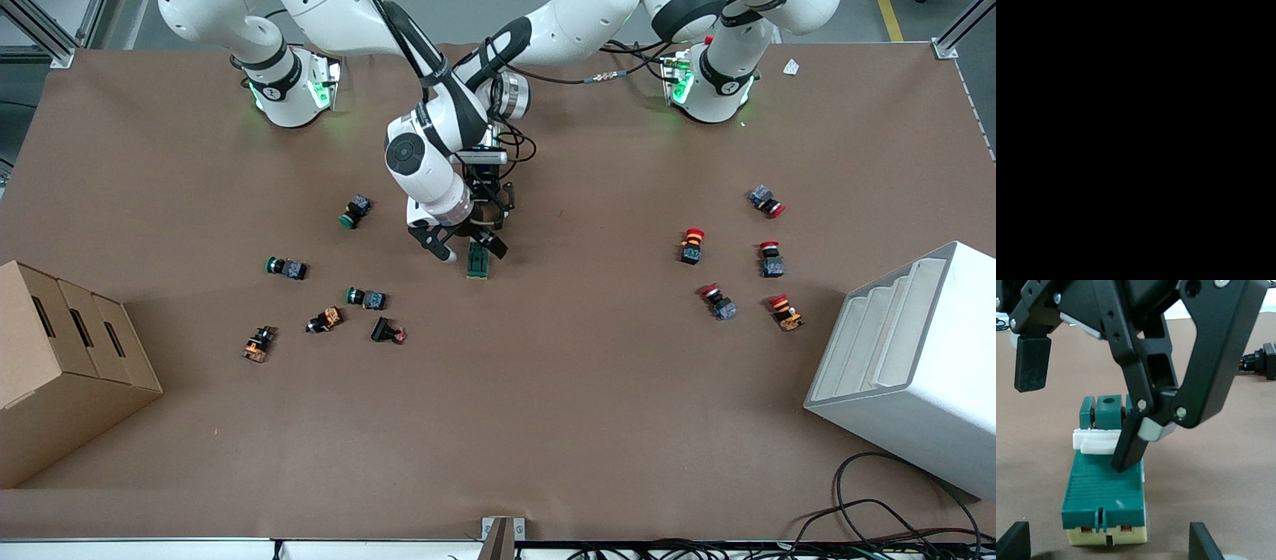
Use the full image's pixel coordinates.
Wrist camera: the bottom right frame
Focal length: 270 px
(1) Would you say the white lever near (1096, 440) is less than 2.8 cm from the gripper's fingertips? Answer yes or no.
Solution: no
